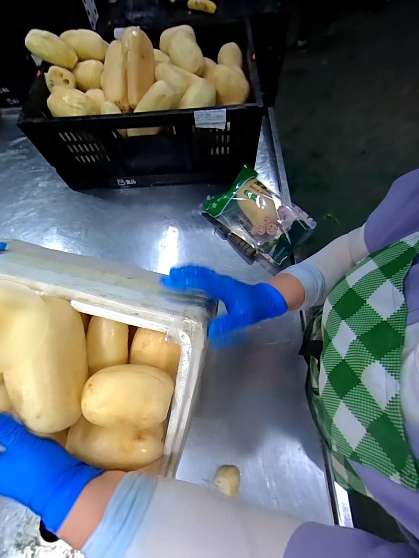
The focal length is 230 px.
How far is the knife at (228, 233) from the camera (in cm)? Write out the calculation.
Opposite edges: (201, 214), (255, 256)
Actual span across the line of sight: about 19.4 cm
Span in the image = sqrt((255 - 201)^2 + (256 - 214)^2) = 68 px
Depth = focal length * actual span / span in the image = 230 * 19.4 / 68 = 65.6 cm
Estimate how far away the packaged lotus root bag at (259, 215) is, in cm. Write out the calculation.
Opposite edges: (222, 192), (289, 257)
Actual span across the line of sight: about 25.7 cm
Span in the image = sqrt((289 - 222)^2 + (257 - 192)^2) = 93 px
Depth = focal length * actual span / span in the image = 230 * 25.7 / 93 = 63.6 cm
